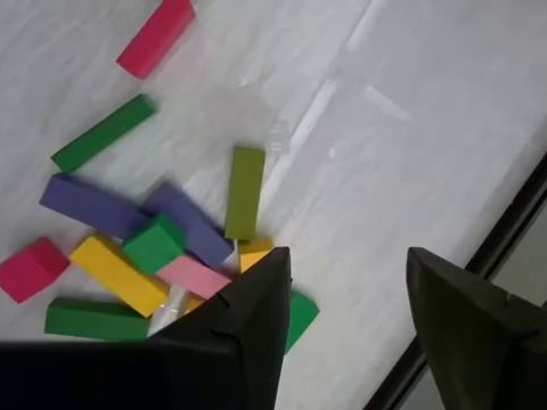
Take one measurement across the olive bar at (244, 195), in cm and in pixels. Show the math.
Real size ≈ 2.4 cm
Edge pixels: (228, 194), (259, 197)
Size in pixels = sqrt((259 - 228)^2 + (197 - 194)^2) = 31 px
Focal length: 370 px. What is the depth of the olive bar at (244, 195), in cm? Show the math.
Distance from the camera = focal length * real size / size in pixels = 370 * 2.4 / 31 = 28.6 cm
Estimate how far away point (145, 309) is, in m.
0.30
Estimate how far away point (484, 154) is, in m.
0.35
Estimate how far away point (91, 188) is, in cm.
27.2
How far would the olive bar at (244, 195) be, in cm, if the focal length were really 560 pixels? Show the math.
Distance from the camera = focal length * real size / size in pixels = 560 * 2.4 / 31 = 43.4 cm
